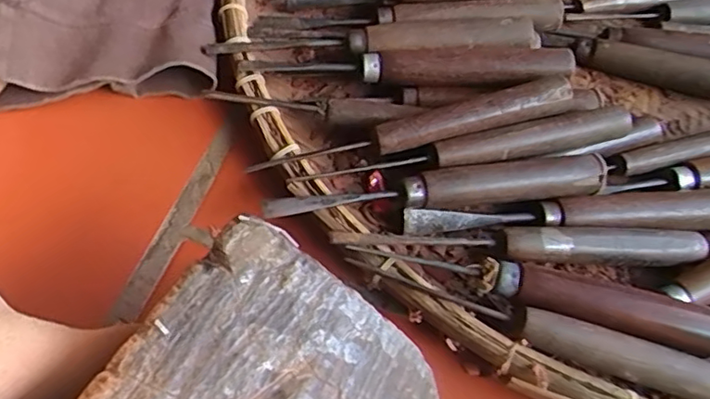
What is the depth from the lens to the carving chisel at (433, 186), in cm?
28.6
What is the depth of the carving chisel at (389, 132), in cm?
29.0
